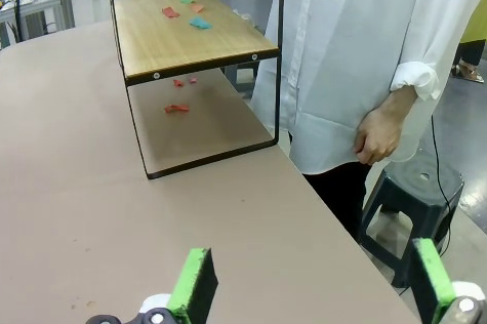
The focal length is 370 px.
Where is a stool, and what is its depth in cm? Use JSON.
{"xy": [406, 188], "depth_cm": 123.2}
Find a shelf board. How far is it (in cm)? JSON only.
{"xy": [160, 44], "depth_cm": 48.4}
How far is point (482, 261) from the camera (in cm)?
145.8
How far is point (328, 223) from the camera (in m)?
0.47
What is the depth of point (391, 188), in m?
1.28
